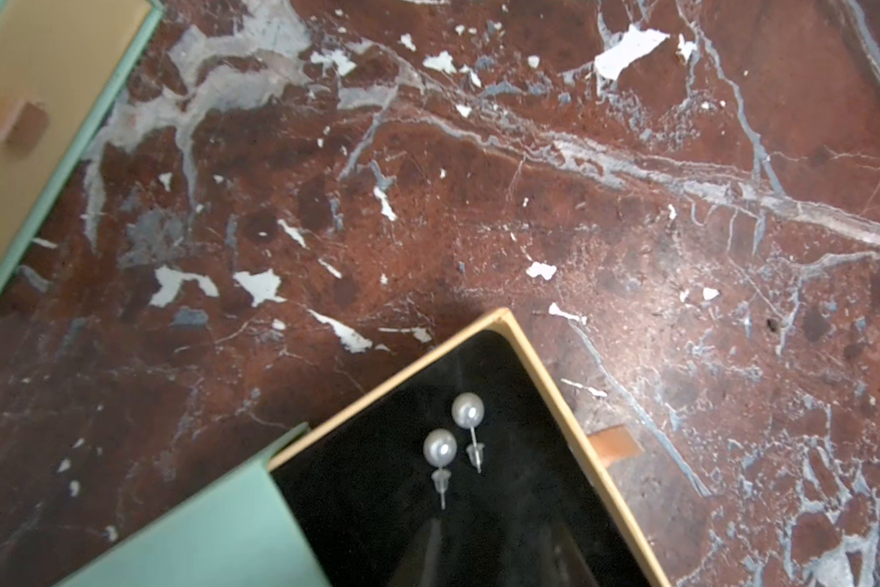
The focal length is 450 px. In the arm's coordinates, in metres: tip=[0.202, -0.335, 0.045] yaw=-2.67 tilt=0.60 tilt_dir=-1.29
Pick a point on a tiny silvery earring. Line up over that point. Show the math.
Tiny silvery earring: pixel (438, 444)
Going straight down, the gripper lands at: (484, 519)
Gap right in the image ≈ -0.011 m
Gap up in the image ≈ 0.017 m
Image right, in the arm's axes = (cos(yaw), sin(yaw)) = (cos(-2.67), sin(-2.67)) = (-0.891, -0.454)
Image up, in the arm's axes = (-sin(yaw), cos(yaw)) = (0.454, -0.891)
Move = gap right × image right + gap up × image up = -0.011 × (-0.891, -0.454) + 0.017 × (0.454, -0.891) = (0.018, -0.010) m
Goal = tip + move = (0.202, -0.335) + (0.018, -0.010) = (0.220, -0.345) m
Distance to move = √(0.018² + (-0.010)²) = 0.021 m
Lined up to begin with (within 0.02 m)? 0.021 ≥ 0.02, so no
